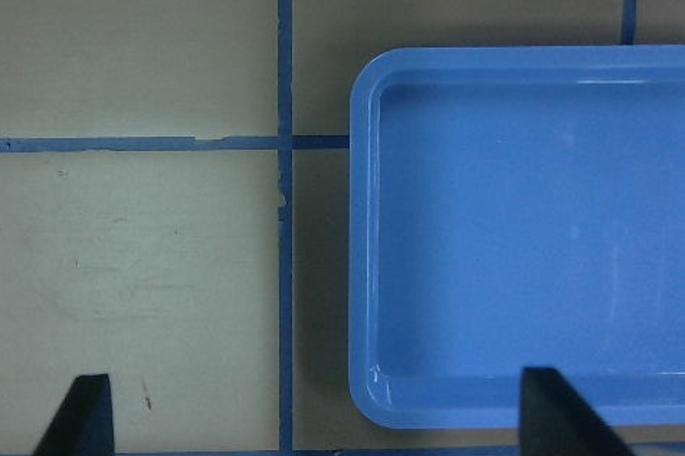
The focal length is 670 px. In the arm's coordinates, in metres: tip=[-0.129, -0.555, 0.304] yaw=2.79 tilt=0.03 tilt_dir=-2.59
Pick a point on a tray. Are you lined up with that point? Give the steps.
Tray: pixel (534, 183)
Where the gripper would land: (272, 185)
Offset right in the picture ≈ 0.186 m
Offset up in the picture ≈ -0.003 m
Picture right, in the arm's axes = (cos(yaw), sin(yaw)) = (cos(2.79), sin(2.79)) = (-0.939, 0.344)
Picture up, in the arm's axes = (-sin(yaw), cos(yaw)) = (-0.344, -0.939)
Move = offset right × picture right + offset up × picture up = 0.186 × (-0.939, 0.344) + (-0.003) × (-0.344, -0.939) = (-0.174, 0.067) m
New position = tip + move = (-0.129, -0.555) + (-0.174, 0.067) = (-0.303, -0.488) m
Distance to move = √((-0.174)² + 0.067²) = 0.186 m
Lined up (within 0.02 m)? 0.186 ≥ 0.02, so no
